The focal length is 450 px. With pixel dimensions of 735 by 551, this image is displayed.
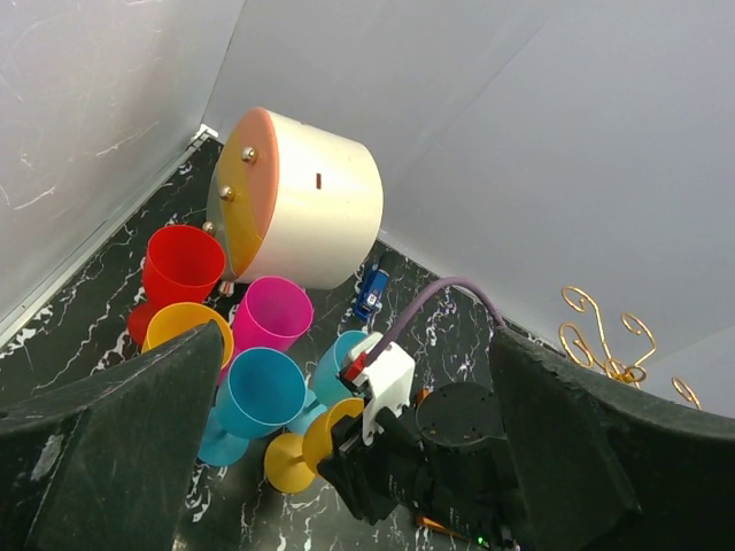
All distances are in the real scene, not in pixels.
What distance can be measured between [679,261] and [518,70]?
0.538m

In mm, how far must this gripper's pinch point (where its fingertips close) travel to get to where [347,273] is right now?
517

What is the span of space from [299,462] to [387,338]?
0.929ft

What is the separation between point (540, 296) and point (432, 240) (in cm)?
29.5

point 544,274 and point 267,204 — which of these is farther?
point 544,274

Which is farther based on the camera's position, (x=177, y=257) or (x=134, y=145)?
(x=134, y=145)

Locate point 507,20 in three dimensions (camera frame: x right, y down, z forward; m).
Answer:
(0.233, -0.407, 0.701)

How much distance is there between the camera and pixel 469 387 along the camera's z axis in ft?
1.001

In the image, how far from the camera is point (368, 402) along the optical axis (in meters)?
0.354

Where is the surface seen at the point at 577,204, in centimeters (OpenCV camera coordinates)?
(43.1, -14.5, 88.4)

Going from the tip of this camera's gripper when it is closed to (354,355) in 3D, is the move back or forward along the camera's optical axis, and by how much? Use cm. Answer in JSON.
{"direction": "forward", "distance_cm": 20.3}

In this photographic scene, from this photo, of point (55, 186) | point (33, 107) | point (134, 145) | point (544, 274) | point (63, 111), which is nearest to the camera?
point (33, 107)

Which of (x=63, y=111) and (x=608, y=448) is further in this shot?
(x=63, y=111)

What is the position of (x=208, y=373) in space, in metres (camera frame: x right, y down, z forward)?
(-0.046, 0.029, 0.136)

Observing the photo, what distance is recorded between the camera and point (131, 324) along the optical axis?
57.9cm

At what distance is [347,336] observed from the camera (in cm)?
55.4

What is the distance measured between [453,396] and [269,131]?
1.334ft

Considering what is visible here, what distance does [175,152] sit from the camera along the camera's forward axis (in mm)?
813

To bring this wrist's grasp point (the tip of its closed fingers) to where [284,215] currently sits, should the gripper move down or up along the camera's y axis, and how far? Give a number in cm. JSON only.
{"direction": "up", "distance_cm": 9.5}

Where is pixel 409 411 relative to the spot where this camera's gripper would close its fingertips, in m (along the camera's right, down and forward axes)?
(0.044, 0.094, 0.231)

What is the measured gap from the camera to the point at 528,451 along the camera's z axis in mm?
114

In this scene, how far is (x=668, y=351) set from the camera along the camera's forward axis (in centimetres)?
108.8

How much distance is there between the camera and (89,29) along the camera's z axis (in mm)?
388

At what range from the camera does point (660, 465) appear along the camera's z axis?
64 mm

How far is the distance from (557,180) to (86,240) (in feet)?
2.650

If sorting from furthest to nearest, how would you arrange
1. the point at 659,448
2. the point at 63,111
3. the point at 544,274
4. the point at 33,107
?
the point at 544,274 > the point at 63,111 > the point at 33,107 > the point at 659,448

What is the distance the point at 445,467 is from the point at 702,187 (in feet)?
2.742
